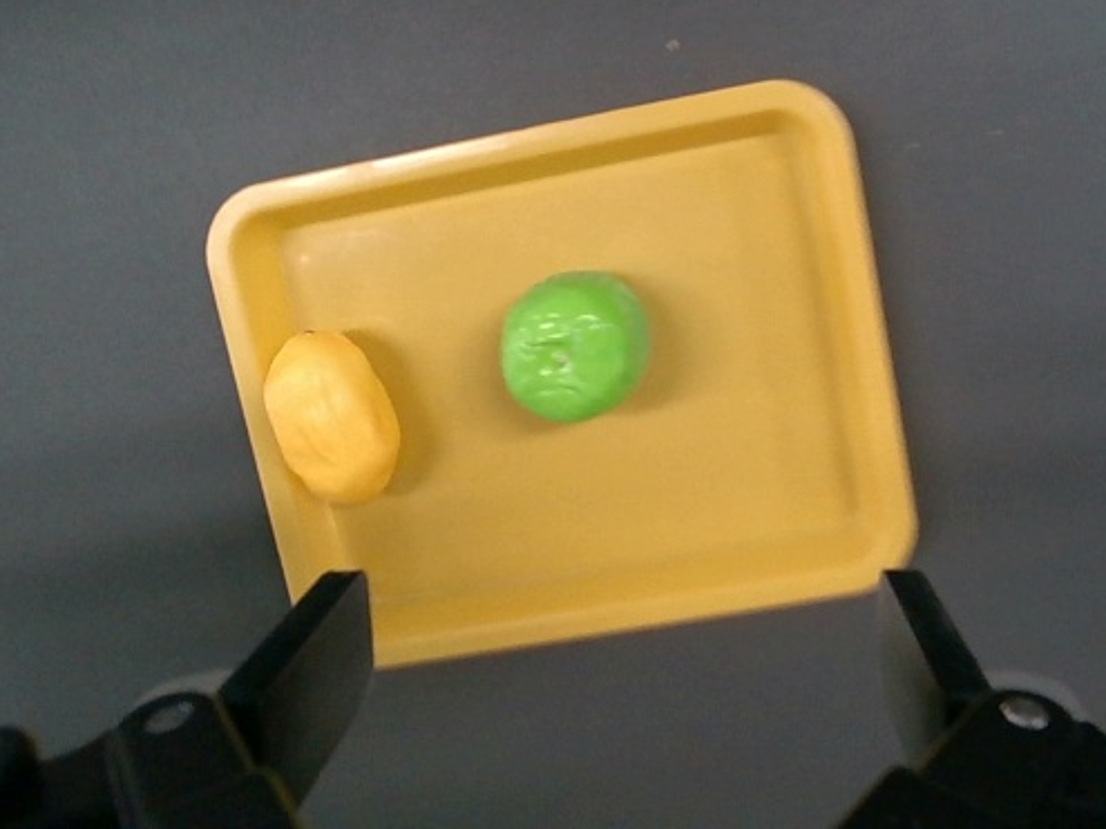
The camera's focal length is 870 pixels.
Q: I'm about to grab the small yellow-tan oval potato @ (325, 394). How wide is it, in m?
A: around 0.053 m
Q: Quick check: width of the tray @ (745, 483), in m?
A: around 0.318 m
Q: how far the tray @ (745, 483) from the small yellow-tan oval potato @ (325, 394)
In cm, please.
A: around 21.6 cm
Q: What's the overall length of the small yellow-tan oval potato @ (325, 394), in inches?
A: around 3.4 in
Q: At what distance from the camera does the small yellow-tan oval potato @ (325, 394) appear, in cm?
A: around 40.7 cm
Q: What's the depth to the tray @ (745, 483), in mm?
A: around 459 mm
